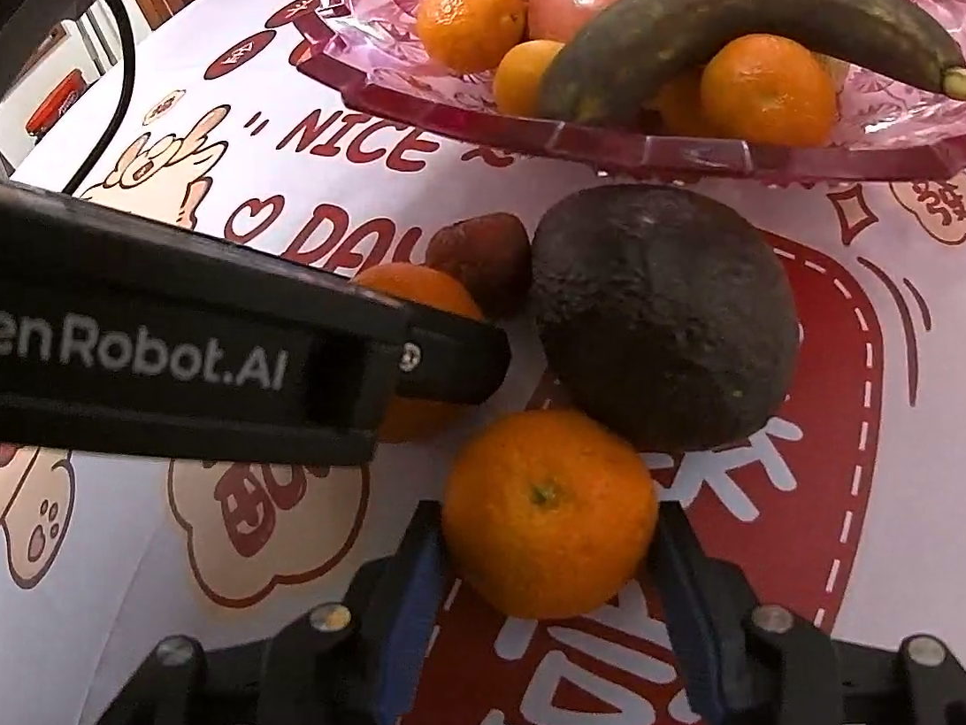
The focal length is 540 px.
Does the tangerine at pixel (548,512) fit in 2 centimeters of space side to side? Nope.
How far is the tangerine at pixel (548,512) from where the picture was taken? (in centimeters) 9.9
